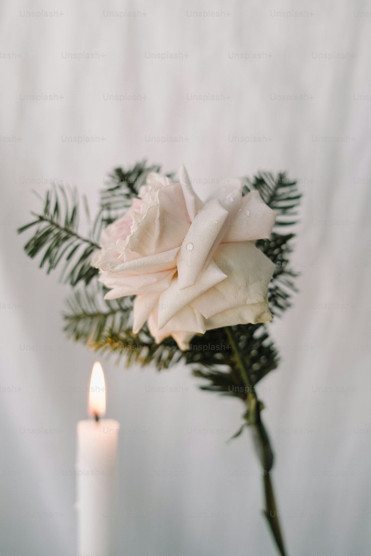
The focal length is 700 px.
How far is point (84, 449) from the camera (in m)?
0.350
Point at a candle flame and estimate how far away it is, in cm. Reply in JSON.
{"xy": [97, 392], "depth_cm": 36.6}
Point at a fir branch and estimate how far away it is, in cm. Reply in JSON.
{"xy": [62, 237], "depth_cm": 42.9}
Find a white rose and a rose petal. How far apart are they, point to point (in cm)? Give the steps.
White rose: pixel (188, 258), depth ≈ 34.5 cm
Rose petal: pixel (199, 242), depth ≈ 34.4 cm
Gap in the image plane ≈ 0.9 cm
Depth gap = 34.5 − 34.4 = 0.1 cm
Straight-line distance = √(gap in the image plane² + depth gap²) = √(0.9² + 0.1²) = 0.9 cm
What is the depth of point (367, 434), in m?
0.581
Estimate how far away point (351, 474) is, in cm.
58.7
